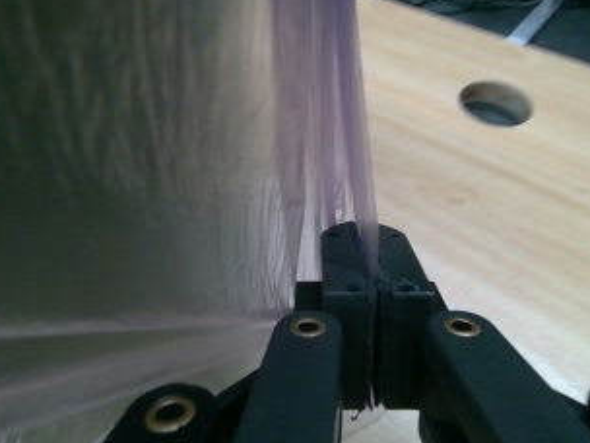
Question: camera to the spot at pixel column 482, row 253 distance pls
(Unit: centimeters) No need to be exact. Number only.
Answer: 21

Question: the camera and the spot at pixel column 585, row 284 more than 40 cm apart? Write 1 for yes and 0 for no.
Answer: 0

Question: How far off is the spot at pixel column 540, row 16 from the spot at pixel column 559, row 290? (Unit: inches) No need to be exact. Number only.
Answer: 67

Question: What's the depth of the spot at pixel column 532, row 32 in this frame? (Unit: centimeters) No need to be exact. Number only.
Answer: 145

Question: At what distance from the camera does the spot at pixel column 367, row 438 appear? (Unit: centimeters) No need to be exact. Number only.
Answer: 16

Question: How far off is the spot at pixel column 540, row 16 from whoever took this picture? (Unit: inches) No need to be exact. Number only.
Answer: 59

